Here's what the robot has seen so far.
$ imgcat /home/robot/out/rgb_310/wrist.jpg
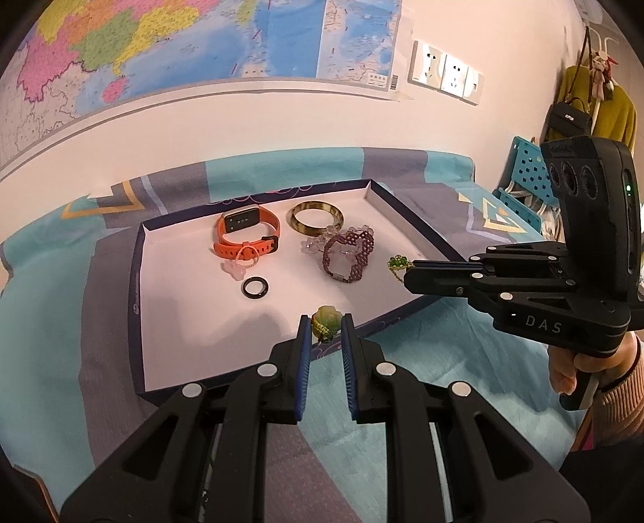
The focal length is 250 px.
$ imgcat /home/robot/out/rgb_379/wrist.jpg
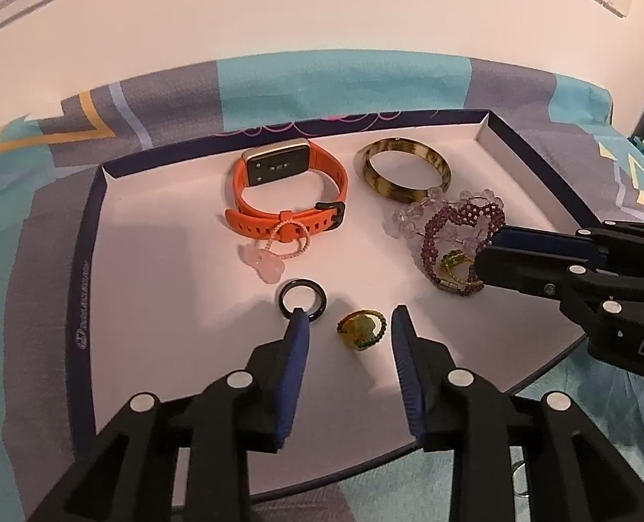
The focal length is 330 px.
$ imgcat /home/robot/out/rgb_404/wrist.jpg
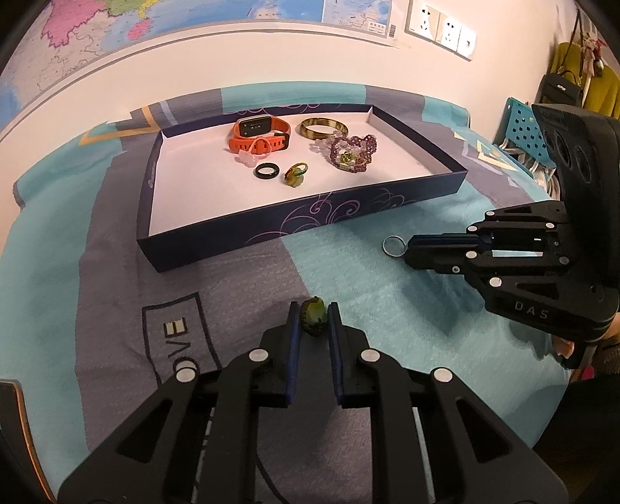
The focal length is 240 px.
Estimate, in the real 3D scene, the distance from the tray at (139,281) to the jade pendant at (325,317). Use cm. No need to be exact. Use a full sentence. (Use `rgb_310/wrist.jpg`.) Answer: Between the tray at (139,281) and the jade pendant at (325,317), the distance is 17 cm.
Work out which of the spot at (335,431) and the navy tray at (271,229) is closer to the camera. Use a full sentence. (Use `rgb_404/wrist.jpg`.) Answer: Comparing how far the spot at (335,431) and the navy tray at (271,229) are from the camera, the nearer is the spot at (335,431).
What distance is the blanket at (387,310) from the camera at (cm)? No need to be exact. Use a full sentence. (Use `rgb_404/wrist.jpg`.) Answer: The depth at the blanket at (387,310) is 14 cm.
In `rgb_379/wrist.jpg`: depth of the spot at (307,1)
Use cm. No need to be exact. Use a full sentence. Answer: The spot at (307,1) lies at roughly 21 cm from the camera.
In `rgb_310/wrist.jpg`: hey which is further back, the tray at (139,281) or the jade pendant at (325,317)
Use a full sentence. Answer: Comparing the tray at (139,281) with the jade pendant at (325,317), the object at greater depth is the tray.
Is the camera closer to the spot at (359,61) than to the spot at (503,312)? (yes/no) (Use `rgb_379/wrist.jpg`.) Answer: no
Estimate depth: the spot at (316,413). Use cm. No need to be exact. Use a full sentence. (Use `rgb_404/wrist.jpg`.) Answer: The distance between the lens and the spot at (316,413) is 10 cm.
